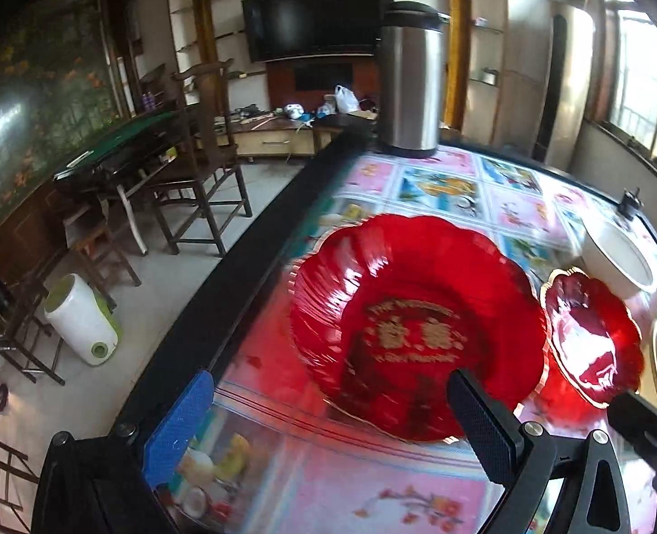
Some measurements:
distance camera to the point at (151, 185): 118.6 cm
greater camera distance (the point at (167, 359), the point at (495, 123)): the point at (495, 123)
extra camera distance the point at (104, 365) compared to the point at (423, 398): 79.2 cm
